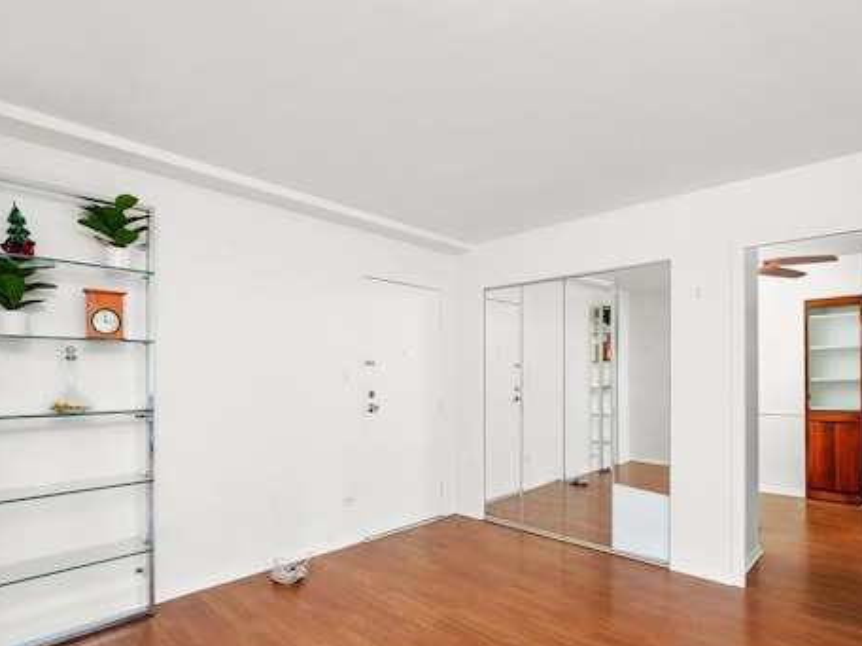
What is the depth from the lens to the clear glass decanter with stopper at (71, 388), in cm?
279.9
